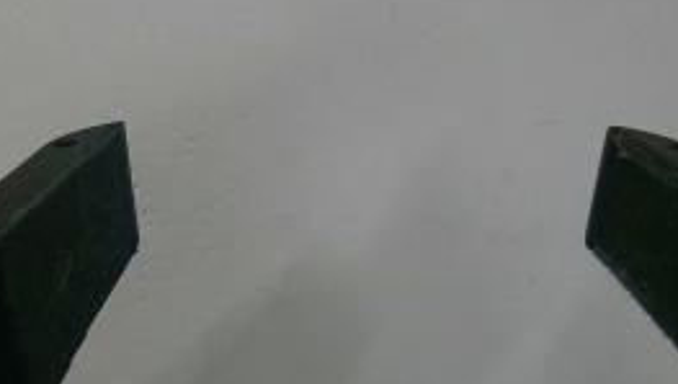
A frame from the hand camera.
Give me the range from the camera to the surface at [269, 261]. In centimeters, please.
15 cm.
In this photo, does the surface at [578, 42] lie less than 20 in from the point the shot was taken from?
yes
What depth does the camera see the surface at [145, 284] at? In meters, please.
Looks like 0.14 m.
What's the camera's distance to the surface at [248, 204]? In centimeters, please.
Its depth is about 16 cm.
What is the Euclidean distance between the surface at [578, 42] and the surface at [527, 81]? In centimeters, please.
Around 3 cm.
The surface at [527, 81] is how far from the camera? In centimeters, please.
It's roughly 18 cm from the lens.
